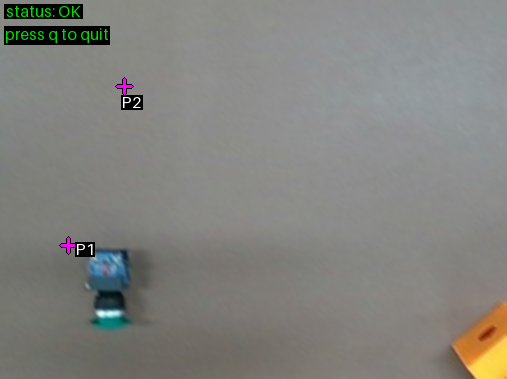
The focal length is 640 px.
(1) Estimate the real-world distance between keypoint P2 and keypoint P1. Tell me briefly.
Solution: approx 16.9 cm
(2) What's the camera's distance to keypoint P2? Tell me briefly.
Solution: About 65.6 cm.
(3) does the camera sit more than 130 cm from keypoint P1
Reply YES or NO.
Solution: NO
